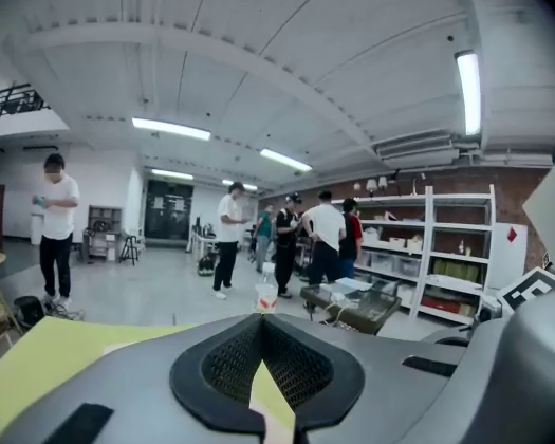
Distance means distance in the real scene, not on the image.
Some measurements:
Between point <207, 280> and point <383, 178>, the distance is 13 ft.
Point <285, 259> lies at roughly 8 ft from the camera.
In this image, the depth of point <207, 280> is roughly 9 ft.
Relative to the camera, point <387, 125> sits at a depth of 7 ft.
